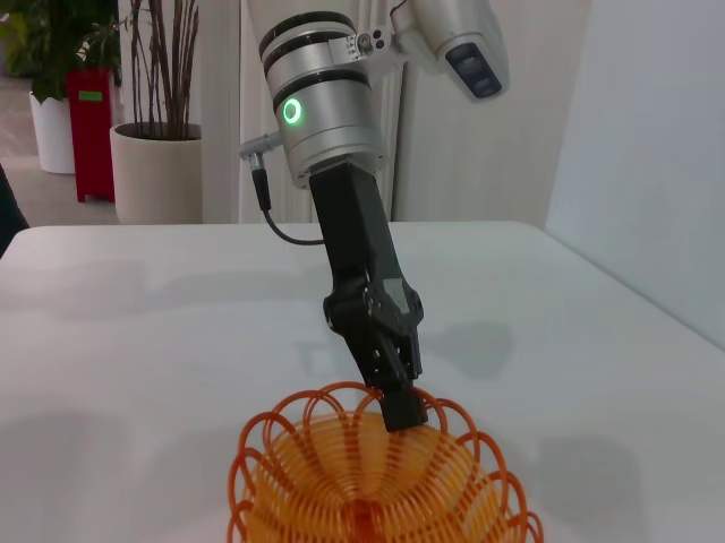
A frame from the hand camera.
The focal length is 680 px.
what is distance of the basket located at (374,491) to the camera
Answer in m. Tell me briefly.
Roughly 0.34 metres from the viewpoint.
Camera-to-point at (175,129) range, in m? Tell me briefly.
2.44 metres from the camera.
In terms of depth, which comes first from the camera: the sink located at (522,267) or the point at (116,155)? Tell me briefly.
No sink in view, so I can't say.
